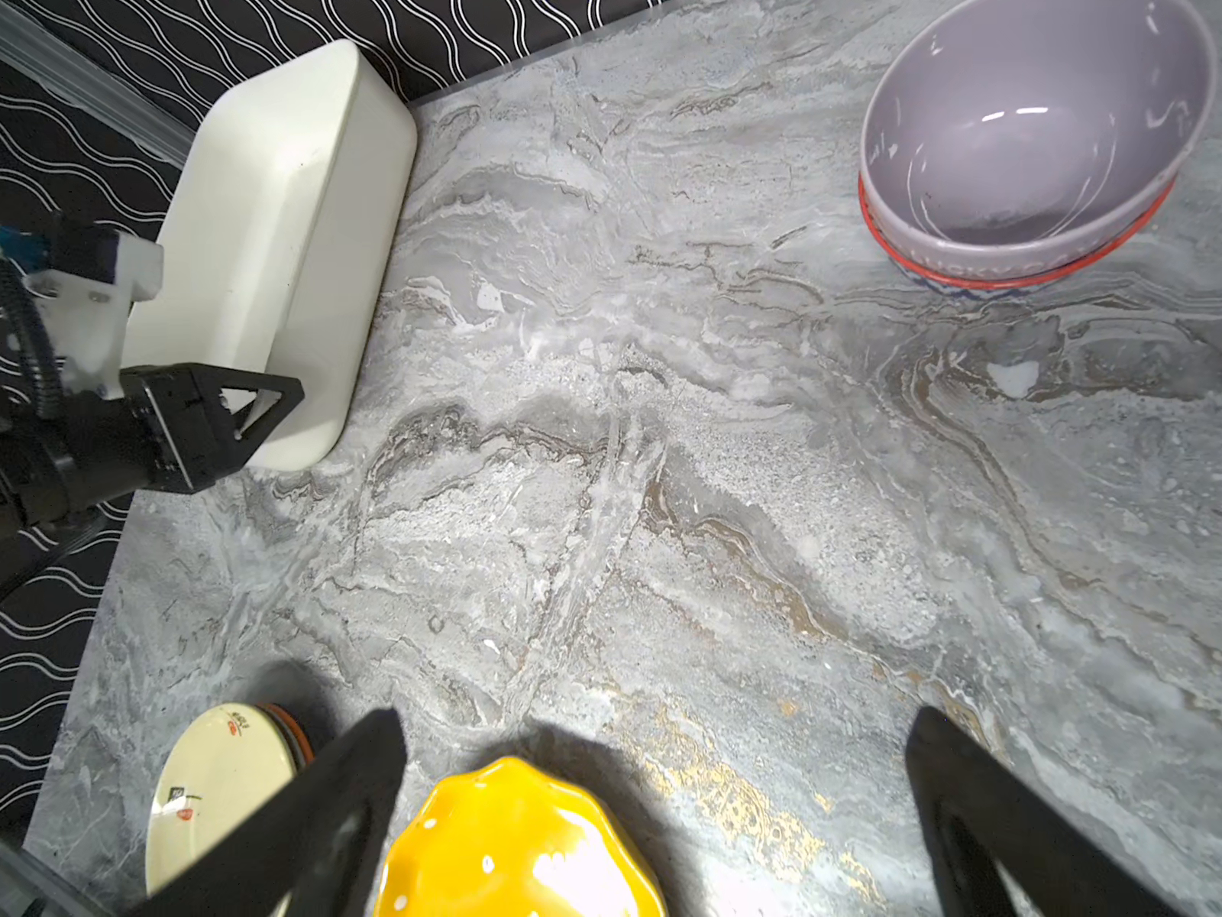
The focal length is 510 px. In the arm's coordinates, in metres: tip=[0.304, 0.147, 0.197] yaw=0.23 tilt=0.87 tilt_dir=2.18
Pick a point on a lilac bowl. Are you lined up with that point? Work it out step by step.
Lilac bowl: at (1032, 118)
Spot straight below the gripper: (801, 667)
Error right in the picture ≈ 0.135 m
Error up in the picture ≈ 0.227 m
Picture right, in the arm's axes = (cos(yaw), sin(yaw)) = (cos(0.23), sin(0.23)) = (0.974, 0.228)
Picture up, in the arm's axes = (-sin(yaw), cos(yaw)) = (-0.228, 0.974)
Move = error right × picture right + error up × picture up = 0.135 × (0.974, 0.228) + 0.227 × (-0.228, 0.974) = (0.080, 0.252) m
New position = tip + move = (0.304, 0.147) + (0.080, 0.252) = (0.384, 0.399) m
Distance to move = √(0.080² + 0.252²) = 0.264 m
Lined up (within 0.02 m)? 0.264 ≥ 0.02, so no
